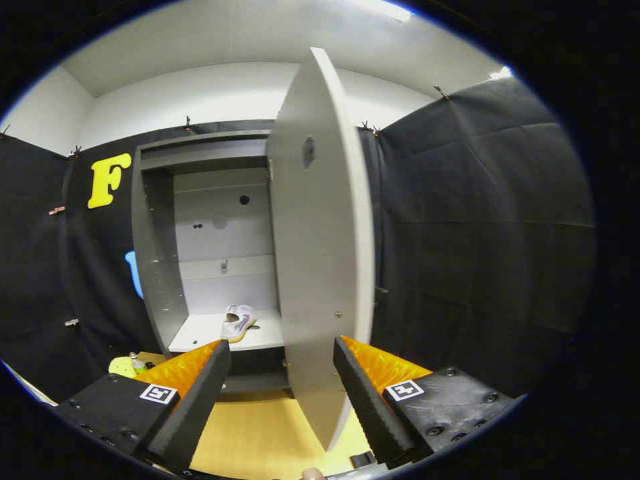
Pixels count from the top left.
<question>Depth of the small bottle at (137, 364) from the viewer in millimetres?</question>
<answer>425</answer>
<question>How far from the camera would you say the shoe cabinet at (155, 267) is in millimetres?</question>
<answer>452</answer>
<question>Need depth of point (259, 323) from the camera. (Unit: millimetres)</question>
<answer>626</answer>
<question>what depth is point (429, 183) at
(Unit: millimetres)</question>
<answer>876</answer>
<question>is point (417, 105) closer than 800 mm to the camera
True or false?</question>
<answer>False.</answer>
